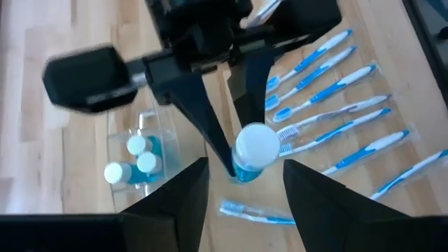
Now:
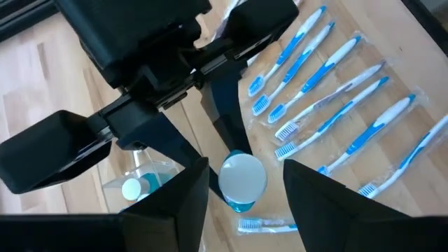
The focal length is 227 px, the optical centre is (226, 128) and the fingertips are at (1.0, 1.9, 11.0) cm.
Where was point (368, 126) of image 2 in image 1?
[360, 148]
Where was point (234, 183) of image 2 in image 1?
[251, 148]
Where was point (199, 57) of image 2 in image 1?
[241, 35]
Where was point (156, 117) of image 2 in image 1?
[190, 76]
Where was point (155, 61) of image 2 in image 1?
[206, 24]
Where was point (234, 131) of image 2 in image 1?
[254, 111]
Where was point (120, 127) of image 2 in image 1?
[157, 74]
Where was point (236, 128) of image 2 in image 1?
[257, 109]
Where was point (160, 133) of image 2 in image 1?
[190, 91]
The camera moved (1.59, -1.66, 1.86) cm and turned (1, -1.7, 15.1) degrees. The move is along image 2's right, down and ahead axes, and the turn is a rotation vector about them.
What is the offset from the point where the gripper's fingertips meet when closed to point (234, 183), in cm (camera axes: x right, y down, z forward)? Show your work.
In image 1: (251, 148)
Lens distortion: small
Corrected for the turn = (251, 148) rotated by (-1, 1.7, -15.1) degrees = (263, 144)
Disparity in y = 144 - 183 = -39 px
Pixels from centre = 144 - 128 = 16 px
Depth = (focal length × move down - pixels from centre × move ahead) / disparity = (227 × (-1.66) - 16 × 1.86) / (-39) = (-376.82 - 29.76) / (-39) = -406.58 / (-39) = 10.4 cm
Right of the camera = (x - centre x) × depth / focal length = (234 - 226) × 10.4 / 227 = 0.4 cm
Down from the camera = (y - centre y) × depth / focal length = (183 - 128) × 10.4 / 227 = 2.5 cm
From the fingertips = (right, down, depth) - fingertips = (0.4, 2.5, 10.4) - (1.0, 1.9, 11.0) = (-0.6, 0.6, -0.6) cm
Would the fingertips close on that exact spot? yes
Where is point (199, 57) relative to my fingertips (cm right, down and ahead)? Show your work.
In image 1: (241, 35)
Lens distortion: small
Corrected for the turn = (241, 35) rotated by (-1, 1.7, -15.1) degrees = (223, 38)
Disparity in x = 223 - 199 = 24 px
Pixels from centre = 223 - 226 = -3 px
Depth = (focal length × move right - pixels from centre × move ahead) / disparity = (227 × 1.59 - (-3) × 1.86) / 24 = (360.93 - (-5.58)) / 24 = 366.51 / 24 = 15.3 cm
Right of the camera = (x - centre x) × depth / focal length = (199 - 226) × 15.3 / 227 = -1.8 cm
Down from the camera = (y - centre y) × depth / focal length = (57 - 128) × 15.3 / 227 = -4.8 cm
From the fingertips = (right, down, depth) - fingertips = (-1.8, -4.8, 15.3) - (1.0, 1.9, 11.0) = (-2.8, -6.7, 4.3) cm
Would the fingertips close on that exact spot? no
